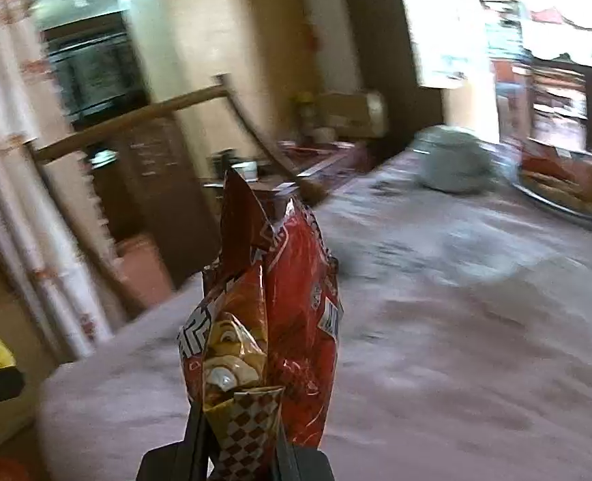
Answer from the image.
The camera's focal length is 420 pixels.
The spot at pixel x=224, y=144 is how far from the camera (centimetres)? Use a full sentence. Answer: Looking through the camera, the spot at pixel x=224, y=144 is about 213.8 centimetres away.
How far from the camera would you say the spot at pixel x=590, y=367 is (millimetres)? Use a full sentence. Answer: From where the picture was taken, the spot at pixel x=590, y=367 is about 276 millimetres away.
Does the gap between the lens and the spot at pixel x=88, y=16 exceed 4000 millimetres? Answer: no
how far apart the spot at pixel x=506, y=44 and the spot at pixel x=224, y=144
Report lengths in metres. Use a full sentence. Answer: The vector from the spot at pixel x=506, y=44 to the spot at pixel x=224, y=144 has a length of 4.049 metres.
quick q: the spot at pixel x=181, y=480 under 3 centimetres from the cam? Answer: no
